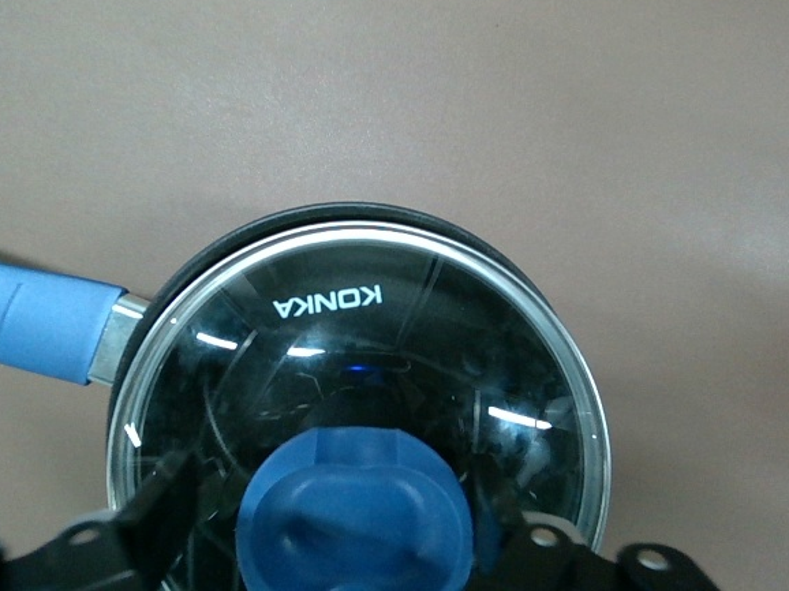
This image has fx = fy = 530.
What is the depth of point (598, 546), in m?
0.176
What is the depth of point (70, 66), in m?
0.252
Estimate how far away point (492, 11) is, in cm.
25.4
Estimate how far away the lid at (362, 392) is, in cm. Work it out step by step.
Real span ≈ 15.6 cm
Opposite edges: (111, 423), (584, 366)
Span in the image = √((584 - 111)² + (423 - 366)²) = 476 px
Depth = focal length · real span / span in the image = 530 · 15.6 / 476 = 17.4 cm
